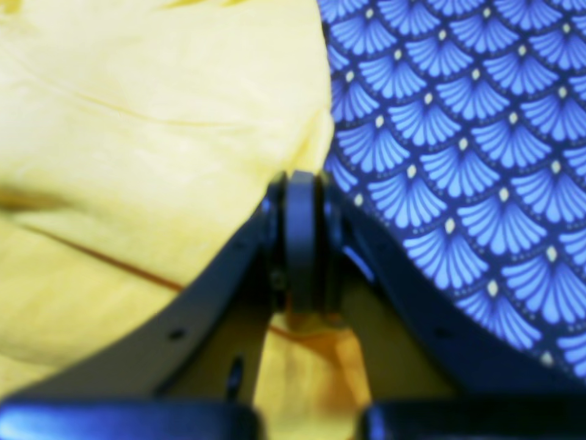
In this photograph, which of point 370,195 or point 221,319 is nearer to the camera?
point 221,319

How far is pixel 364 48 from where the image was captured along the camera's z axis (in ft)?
0.540

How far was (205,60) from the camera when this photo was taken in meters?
0.161

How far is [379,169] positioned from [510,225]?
0.189 feet

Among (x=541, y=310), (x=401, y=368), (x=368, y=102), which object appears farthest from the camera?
(x=368, y=102)

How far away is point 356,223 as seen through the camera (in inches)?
3.48

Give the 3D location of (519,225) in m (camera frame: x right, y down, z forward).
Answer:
(0.092, 0.002, 0.129)

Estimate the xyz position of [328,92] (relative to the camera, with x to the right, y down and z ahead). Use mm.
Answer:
(17, -60, 157)

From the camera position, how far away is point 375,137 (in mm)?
149

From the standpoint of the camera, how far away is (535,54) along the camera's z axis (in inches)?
6.07

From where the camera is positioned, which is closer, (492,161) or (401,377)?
(401,377)

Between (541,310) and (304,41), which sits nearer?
(541,310)

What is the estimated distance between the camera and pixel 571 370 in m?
0.110

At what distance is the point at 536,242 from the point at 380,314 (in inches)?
3.75

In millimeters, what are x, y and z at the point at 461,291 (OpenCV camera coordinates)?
(65, 27, 125)

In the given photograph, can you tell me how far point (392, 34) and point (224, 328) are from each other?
0.165 m

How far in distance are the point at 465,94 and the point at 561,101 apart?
0.140 ft

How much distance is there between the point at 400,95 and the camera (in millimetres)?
156

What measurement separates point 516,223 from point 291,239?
99mm

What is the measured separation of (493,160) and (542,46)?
2.74 inches

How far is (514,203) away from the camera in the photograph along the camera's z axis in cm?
13.2

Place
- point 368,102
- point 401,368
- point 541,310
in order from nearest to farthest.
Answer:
1. point 401,368
2. point 541,310
3. point 368,102

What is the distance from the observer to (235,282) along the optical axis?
0.074m
